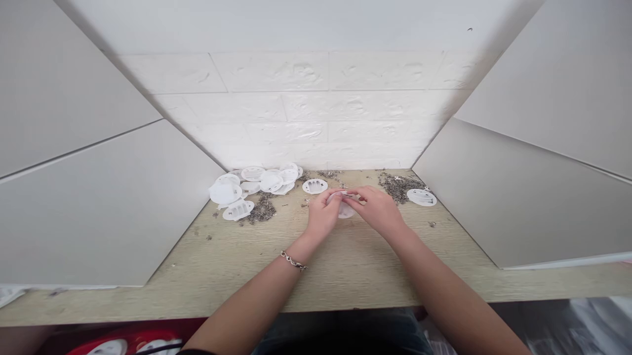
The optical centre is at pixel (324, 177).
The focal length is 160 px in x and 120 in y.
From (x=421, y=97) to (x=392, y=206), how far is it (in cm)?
31.4

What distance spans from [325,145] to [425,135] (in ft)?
0.875

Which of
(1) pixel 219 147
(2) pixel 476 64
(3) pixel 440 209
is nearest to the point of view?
(2) pixel 476 64

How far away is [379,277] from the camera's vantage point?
10.24 inches

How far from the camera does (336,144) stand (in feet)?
1.391

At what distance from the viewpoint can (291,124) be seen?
365 mm

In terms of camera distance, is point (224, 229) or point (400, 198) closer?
point (224, 229)

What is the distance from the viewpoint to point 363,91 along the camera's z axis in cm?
31.3

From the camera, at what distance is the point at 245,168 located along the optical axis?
478 millimetres

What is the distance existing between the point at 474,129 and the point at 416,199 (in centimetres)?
23.4

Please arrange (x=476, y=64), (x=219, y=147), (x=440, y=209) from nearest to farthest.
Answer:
(x=476, y=64) < (x=440, y=209) < (x=219, y=147)

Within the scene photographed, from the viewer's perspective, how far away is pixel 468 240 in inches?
12.44

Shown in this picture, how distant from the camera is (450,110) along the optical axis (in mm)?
358

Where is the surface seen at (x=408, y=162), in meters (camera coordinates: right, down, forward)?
(0.268, -0.062, 0.495)

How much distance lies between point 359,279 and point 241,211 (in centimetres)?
30.1

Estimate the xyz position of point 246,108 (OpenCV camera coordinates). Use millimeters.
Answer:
(-166, -196, 331)

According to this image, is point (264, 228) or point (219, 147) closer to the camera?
point (264, 228)

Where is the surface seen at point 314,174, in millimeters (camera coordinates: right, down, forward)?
(-31, -10, 491)

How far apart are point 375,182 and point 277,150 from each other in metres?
0.307

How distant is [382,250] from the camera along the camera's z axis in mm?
297

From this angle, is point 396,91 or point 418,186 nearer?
point 396,91

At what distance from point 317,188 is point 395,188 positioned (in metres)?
0.217

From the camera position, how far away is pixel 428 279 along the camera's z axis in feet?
0.691
